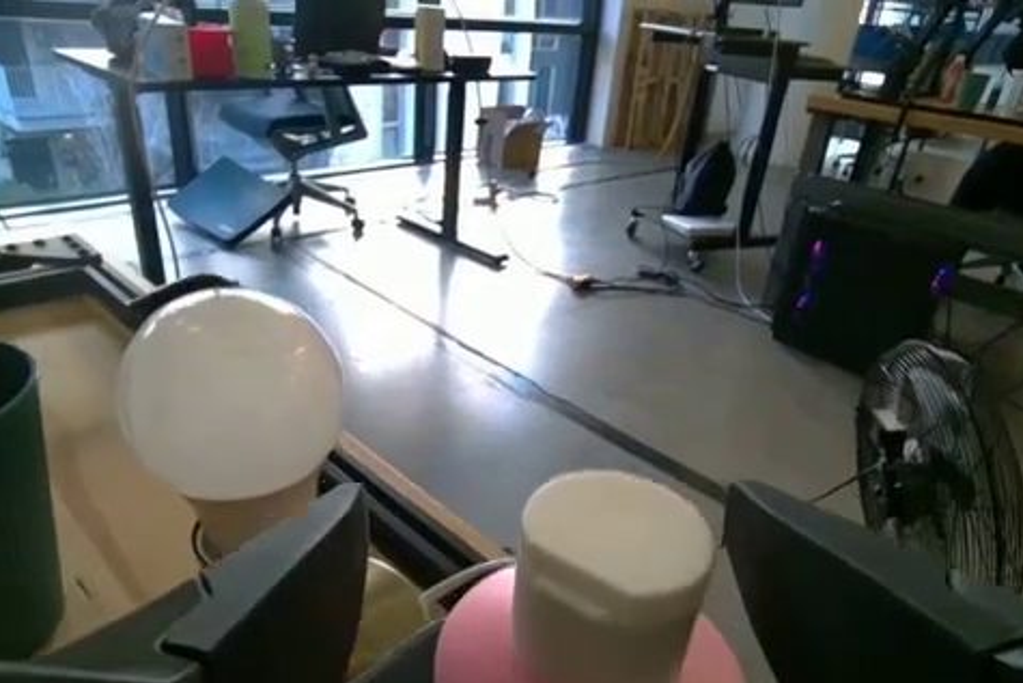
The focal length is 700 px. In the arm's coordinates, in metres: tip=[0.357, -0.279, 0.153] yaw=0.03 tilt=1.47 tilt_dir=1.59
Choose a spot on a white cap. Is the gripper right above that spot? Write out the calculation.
White cap: pixel (617, 550)
Going straight down, the gripper lands at: (561, 505)
Offset right in the picture ≈ 0.006 m
Offset up in the picture ≈ -0.016 m
Picture right, in the arm's axes = (cos(yaw), sin(yaw)) = (cos(0.03), sin(0.03)) = (1.000, 0.030)
Picture up, in the arm's axes = (-sin(yaw), cos(yaw)) = (-0.030, 1.000)
Move = offset right × picture right + offset up × picture up = 0.006 × (1.000, 0.030) + (-0.016) × (-0.030, 1.000) = (0.006, -0.016) m
Target = tip + move = (0.357, -0.279) + (0.006, -0.016) = (0.363, -0.295) m
Length of the move = √(0.006² + (-0.016)²) = 0.017 m
Lined up (within 0.02 m)? 0.017 < 0.02, so yes
